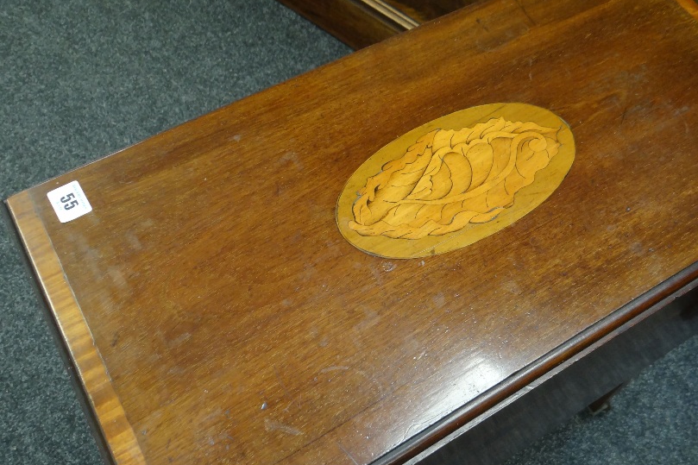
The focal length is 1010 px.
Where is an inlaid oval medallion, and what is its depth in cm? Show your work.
Location: (455, 179)
Edges: (339, 229), (570, 131)
Size in the image = √((570 − 339)² + (229 − 131)²) = 251 px
Real size ≈ 14.5 cm
Distance = focal length × real size / size in the image = 1010 × 14.5 / 251 = 58.3 cm
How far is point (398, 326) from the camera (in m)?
0.533
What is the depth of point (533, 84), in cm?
62.1
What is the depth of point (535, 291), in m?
0.546
